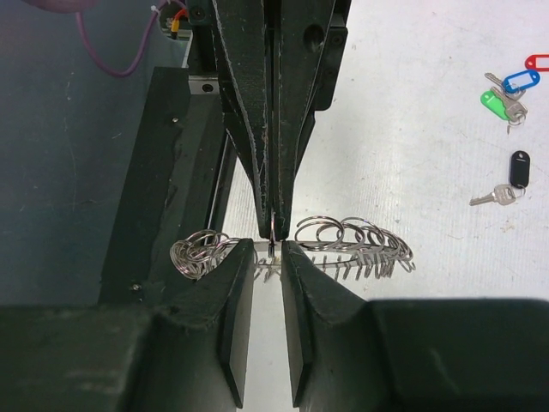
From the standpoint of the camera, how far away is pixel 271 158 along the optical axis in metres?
0.14

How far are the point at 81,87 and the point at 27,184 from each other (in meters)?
0.17

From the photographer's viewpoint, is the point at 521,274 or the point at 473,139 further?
the point at 473,139

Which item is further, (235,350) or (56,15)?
(56,15)

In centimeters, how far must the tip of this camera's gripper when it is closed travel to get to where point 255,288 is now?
29.5

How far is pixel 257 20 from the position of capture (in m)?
0.12

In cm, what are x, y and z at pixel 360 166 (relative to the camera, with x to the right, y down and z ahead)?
(11.6, -5.0, 44.4)

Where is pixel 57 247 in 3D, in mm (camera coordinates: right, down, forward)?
(-312, 62, 483)

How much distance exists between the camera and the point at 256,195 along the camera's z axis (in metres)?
0.15

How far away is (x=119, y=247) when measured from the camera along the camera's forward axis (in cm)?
46.8

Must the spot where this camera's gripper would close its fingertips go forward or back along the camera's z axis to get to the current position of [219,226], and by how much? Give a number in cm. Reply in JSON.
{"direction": "forward", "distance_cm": 30.7}

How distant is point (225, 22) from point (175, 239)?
1.227 ft

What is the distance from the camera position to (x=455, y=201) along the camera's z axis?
0.42m

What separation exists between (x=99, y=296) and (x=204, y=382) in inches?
18.42

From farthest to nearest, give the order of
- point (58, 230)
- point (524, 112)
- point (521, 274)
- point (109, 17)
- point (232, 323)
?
point (109, 17) → point (58, 230) → point (524, 112) → point (521, 274) → point (232, 323)

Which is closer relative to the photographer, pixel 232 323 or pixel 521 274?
pixel 232 323

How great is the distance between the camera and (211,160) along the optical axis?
0.48 metres

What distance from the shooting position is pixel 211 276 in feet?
0.33

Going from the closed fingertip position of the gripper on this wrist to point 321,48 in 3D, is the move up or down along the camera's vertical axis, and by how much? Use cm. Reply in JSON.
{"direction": "up", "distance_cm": 7.8}

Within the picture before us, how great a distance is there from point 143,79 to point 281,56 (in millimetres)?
467

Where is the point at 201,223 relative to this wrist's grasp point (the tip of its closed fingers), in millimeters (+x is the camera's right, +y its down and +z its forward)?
(-94, 7, 310)

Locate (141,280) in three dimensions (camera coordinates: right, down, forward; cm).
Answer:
(-17.7, 10.2, 45.3)

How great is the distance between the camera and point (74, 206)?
1.618 feet

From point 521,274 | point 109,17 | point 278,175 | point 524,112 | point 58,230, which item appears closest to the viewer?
point 278,175

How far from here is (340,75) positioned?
47.6 cm

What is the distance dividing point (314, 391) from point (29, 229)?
568 mm

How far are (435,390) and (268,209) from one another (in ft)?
0.38
